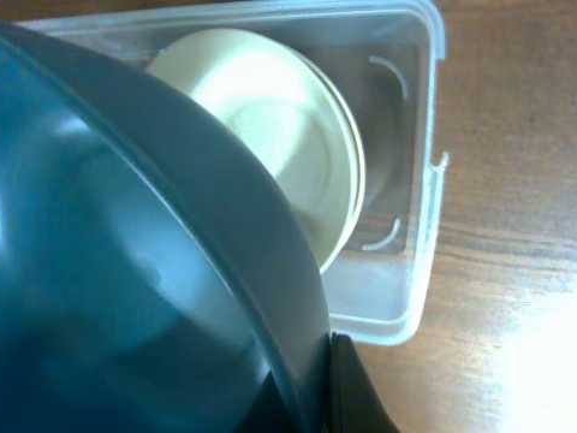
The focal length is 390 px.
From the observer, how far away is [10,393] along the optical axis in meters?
0.14

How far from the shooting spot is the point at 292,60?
0.22 metres

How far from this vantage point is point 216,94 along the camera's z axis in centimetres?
26.3

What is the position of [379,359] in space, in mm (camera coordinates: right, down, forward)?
(81, 126, 342)

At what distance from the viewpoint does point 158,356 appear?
151 millimetres

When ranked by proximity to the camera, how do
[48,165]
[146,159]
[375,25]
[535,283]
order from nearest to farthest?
[146,159] → [48,165] → [375,25] → [535,283]

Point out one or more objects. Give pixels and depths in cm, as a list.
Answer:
- cream bowls (274, 120): 27.0 cm
- blue bowl (94, 265): 15.1 cm
- container (424, 229): 20.2 cm

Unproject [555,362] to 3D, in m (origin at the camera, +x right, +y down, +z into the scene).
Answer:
(0.207, 0.113, 0.290)

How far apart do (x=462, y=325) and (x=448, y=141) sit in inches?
5.83

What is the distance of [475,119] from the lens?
262 mm

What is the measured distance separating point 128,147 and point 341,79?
25.2cm

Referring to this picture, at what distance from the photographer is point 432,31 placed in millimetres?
172

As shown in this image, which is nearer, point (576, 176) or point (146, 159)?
point (146, 159)

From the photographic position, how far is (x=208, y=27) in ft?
0.71

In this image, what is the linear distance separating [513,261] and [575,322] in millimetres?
64

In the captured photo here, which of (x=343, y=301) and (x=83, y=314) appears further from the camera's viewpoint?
(x=343, y=301)

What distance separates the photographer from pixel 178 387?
0.485 ft
